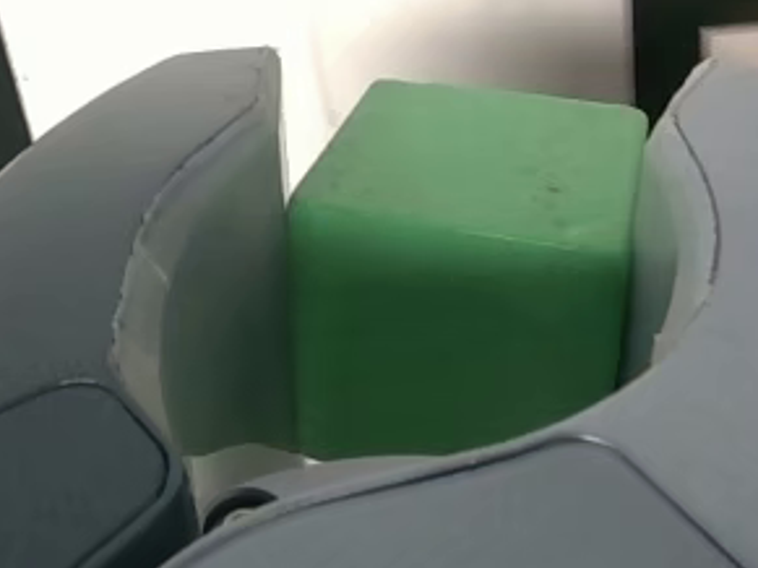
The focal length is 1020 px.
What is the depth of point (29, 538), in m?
0.065
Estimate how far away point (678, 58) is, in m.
0.252
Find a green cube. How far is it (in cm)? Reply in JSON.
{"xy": [480, 287], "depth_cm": 10.7}
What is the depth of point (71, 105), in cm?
29.9
